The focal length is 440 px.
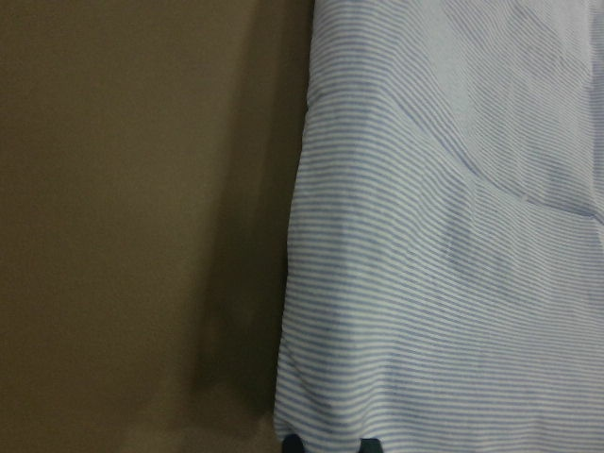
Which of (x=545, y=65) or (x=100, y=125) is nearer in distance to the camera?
(x=100, y=125)

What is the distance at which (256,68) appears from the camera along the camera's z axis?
176mm

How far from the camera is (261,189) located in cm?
17.4

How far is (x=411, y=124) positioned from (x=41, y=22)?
13.8 cm

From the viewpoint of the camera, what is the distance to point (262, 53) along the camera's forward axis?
177mm

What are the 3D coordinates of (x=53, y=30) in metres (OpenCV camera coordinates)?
(-0.079, -0.063, 0.138)

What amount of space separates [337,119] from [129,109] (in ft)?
0.247

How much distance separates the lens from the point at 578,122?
299 millimetres

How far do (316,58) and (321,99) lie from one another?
0.060 feet

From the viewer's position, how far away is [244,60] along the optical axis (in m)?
0.173

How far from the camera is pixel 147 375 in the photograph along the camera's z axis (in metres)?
0.147

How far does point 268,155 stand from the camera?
176 mm

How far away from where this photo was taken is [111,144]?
145 mm

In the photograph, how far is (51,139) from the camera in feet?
0.446

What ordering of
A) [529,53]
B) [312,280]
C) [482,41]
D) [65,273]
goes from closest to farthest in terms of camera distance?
1. [65,273]
2. [312,280]
3. [482,41]
4. [529,53]

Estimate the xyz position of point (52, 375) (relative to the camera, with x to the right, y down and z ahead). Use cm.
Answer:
(-7.6, 4.4, 13.3)

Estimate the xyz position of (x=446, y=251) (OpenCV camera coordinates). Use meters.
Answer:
(0.068, 0.011, 0.207)

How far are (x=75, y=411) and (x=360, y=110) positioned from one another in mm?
142

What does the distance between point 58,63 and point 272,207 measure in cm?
8.7

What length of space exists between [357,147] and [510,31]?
0.165m

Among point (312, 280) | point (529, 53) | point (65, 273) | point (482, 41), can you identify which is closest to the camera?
point (65, 273)

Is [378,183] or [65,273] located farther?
[378,183]

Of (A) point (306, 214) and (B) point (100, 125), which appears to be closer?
(B) point (100, 125)
